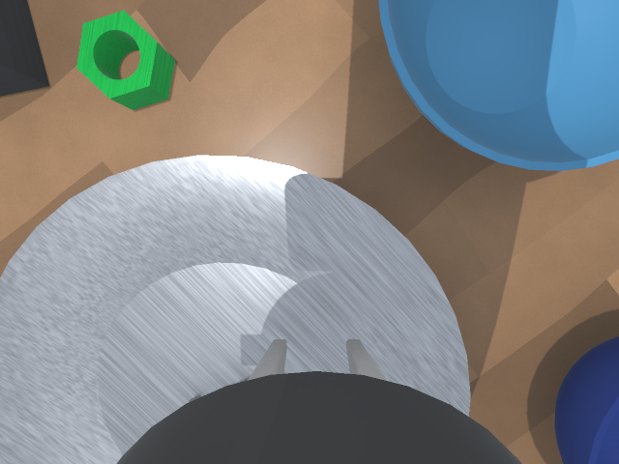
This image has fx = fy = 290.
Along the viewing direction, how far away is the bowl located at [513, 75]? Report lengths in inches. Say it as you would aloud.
Five inches
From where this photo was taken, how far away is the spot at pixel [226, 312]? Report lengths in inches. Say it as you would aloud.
Six inches
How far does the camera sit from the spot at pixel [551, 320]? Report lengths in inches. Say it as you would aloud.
Six inches
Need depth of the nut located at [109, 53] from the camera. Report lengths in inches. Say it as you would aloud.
Five inches
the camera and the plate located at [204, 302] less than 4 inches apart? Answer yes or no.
No
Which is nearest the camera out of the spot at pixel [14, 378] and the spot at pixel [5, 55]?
The spot at pixel [5, 55]
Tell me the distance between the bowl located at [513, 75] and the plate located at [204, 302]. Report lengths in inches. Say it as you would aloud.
Seven inches
